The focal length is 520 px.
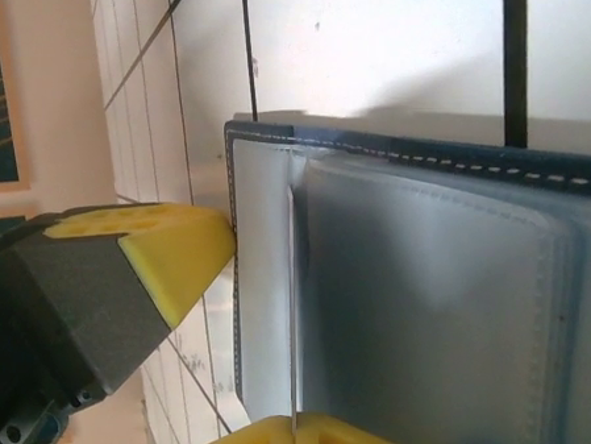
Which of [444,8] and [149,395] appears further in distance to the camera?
[149,395]

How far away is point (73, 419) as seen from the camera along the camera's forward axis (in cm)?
68.5

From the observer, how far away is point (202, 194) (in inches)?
9.19

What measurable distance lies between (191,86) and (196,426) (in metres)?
0.221

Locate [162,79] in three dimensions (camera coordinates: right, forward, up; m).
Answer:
(-0.072, 0.283, 0.076)

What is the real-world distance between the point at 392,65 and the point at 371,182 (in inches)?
0.82

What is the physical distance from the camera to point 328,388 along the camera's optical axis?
12.1cm

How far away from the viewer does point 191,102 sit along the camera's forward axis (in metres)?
0.229

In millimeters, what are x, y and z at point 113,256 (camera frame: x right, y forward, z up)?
(-57, 162, -11)

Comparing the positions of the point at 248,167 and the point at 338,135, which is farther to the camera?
the point at 248,167

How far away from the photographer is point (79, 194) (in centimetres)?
65.2

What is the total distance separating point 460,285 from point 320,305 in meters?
0.048

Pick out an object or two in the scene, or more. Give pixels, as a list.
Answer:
- clear sleeve (429,299)

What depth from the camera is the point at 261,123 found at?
14.6 cm

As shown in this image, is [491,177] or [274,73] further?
[274,73]

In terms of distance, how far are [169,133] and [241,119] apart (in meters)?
0.125

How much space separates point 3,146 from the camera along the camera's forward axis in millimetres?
619

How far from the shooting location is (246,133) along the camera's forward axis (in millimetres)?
156
